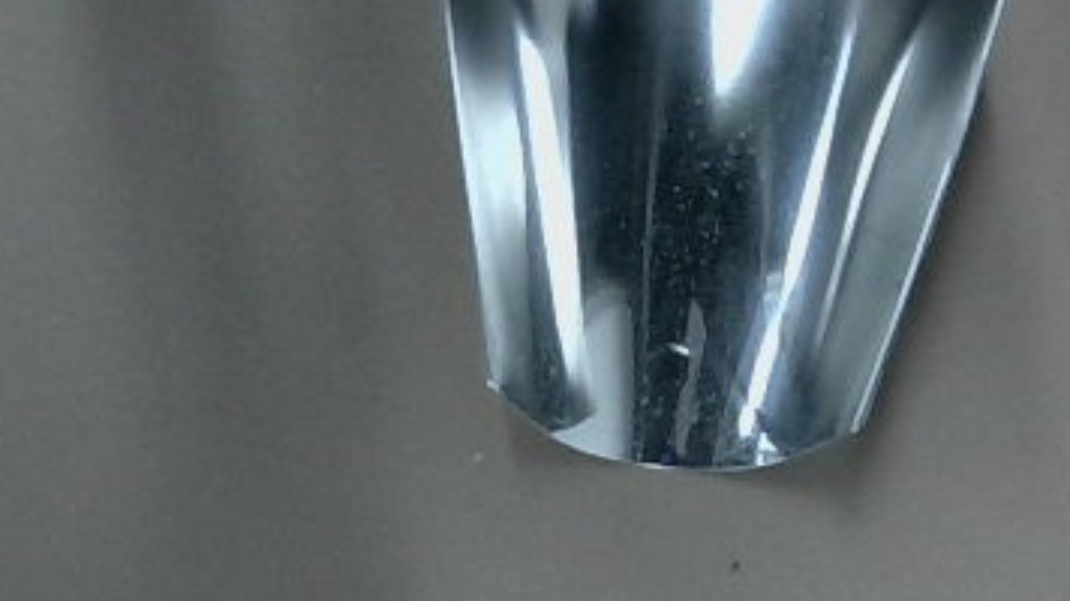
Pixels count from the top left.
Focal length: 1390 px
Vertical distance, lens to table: 0.273 m
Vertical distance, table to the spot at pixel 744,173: 0.016 m
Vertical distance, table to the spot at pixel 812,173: 0.016 m
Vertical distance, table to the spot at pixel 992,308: 0.000 m
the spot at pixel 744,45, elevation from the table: 0.018 m
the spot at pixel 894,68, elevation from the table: 0.018 m
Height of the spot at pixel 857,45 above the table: 0.018 m
